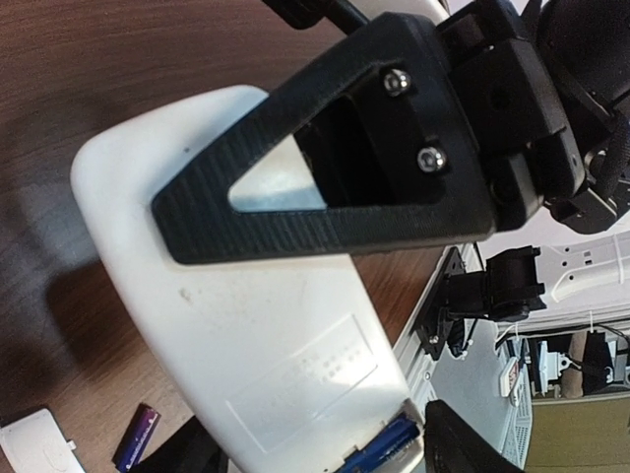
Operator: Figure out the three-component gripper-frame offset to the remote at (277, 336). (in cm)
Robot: left: 1.1 / up: 3.8 / back: 0.6
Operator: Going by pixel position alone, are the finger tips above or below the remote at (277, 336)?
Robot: below
